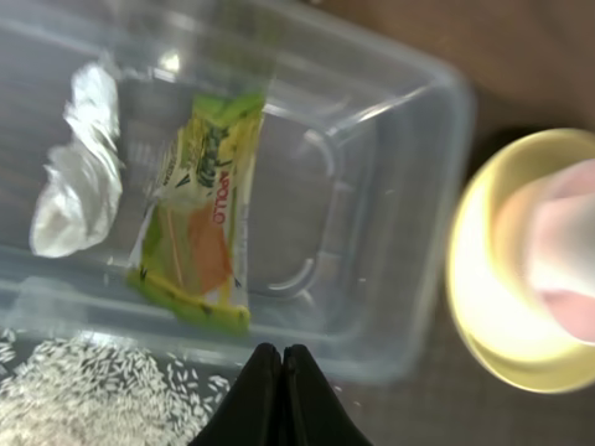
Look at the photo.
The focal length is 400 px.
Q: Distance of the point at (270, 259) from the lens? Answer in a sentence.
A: It's roughly 248 millimetres from the lens.
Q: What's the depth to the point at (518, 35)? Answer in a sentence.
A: I'd estimate 305 millimetres.
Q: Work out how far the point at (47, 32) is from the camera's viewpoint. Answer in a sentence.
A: I'd estimate 210 millimetres.
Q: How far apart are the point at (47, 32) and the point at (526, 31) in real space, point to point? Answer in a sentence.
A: I get 324 millimetres.
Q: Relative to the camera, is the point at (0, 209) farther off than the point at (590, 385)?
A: no
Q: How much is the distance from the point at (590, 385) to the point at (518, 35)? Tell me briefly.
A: Straight line: 281 millimetres.
